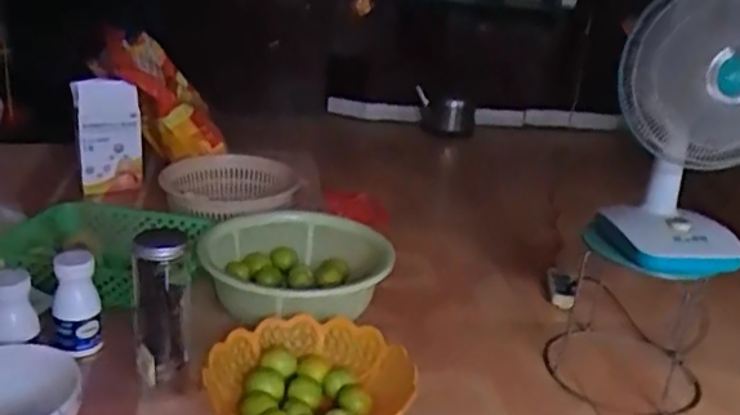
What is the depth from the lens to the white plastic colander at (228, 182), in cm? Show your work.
Edges: (163, 189), (300, 181)
True span parallel to the image plane ≈ 21.3 cm
Apparent span = √((300 - 163)² + (189 - 181)²) = 137 px
Focal length ≈ 740 px
Distance = focal length · true span / apparent span = 740 · 21.3 / 137 = 115.1 cm
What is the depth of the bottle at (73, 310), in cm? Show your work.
Edges: (75, 249), (77, 358)
True span parallel to the image plane ≈ 11.5 cm
Apparent span = √((77 - 75)² + (358 - 249)²) = 109 px
Distance = focal length · true span / apparent span = 740 · 11.5 / 109 = 78.1 cm
